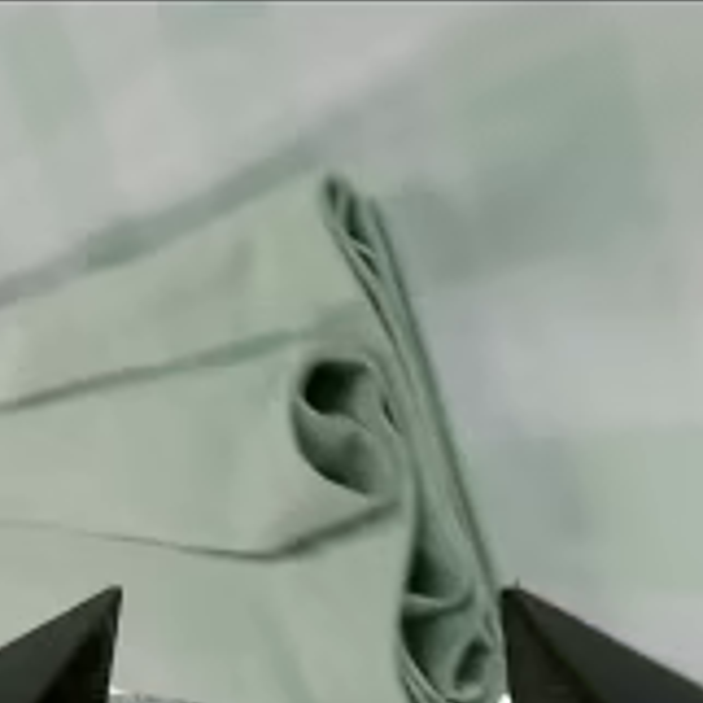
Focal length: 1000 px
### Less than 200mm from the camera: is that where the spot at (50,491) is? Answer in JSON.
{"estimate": false}

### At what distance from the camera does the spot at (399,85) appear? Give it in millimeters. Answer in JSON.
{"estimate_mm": 221}

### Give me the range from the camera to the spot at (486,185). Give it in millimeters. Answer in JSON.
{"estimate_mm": 217}

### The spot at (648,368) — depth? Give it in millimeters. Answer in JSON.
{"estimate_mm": 209}

